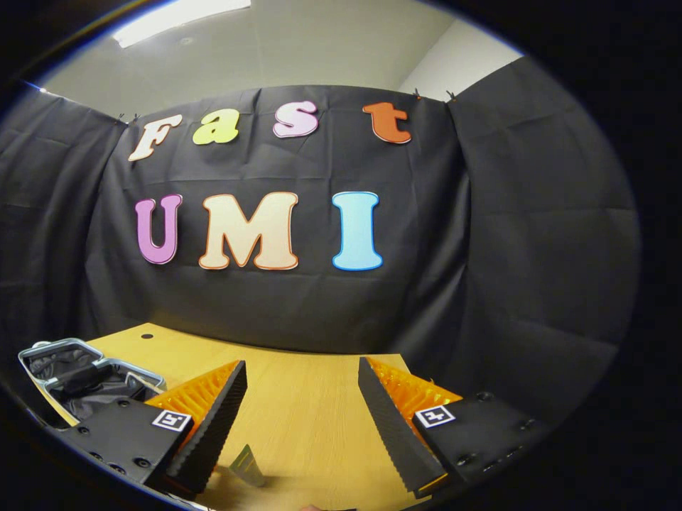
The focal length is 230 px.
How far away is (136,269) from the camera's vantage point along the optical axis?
66.7 centimetres

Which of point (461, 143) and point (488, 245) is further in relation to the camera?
point (461, 143)

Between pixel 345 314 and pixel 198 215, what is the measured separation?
67.5cm

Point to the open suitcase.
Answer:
(82, 376)

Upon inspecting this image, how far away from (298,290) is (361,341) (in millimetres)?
312

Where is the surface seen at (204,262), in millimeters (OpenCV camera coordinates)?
(-487, 28, 707)

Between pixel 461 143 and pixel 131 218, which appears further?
pixel 461 143

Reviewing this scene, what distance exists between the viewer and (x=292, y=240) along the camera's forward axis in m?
0.755

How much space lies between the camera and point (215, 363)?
55.9 cm

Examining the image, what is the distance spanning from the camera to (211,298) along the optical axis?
0.717 m

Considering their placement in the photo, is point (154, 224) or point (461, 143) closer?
point (154, 224)

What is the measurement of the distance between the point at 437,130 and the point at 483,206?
44.7 centimetres

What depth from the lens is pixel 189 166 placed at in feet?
2.345

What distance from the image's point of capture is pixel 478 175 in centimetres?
76.8

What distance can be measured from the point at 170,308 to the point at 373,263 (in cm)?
81.4

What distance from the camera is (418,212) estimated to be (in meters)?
0.797

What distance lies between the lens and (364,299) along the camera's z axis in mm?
763

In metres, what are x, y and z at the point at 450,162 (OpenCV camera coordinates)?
(0.487, -0.449, 0.822)
